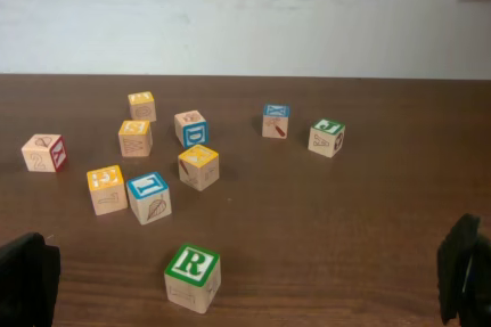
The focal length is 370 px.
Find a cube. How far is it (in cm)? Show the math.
Position in the image: (196, 160)
Opposite edges: (198, 145), (198, 189)
Size in pixels = 189 - 145 = 44 px
Actual size: about 4.5 cm
Distance = focal length * actual size / size in pixels = 370 * 4.5 / 44 = 37.8 cm
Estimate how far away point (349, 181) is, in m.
0.39
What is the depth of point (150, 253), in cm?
30.5
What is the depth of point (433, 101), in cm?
54.6
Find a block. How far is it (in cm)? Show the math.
Position in the image: (194, 268)
Opposite edges: (179, 304), (206, 250)
Size in pixels = sqrt((206 - 179)^2 + (304 - 250)^2) = 60 px
Actual size: about 4.1 cm
Distance = focal length * actual size / size in pixels = 370 * 4.1 / 60 = 25.3 cm
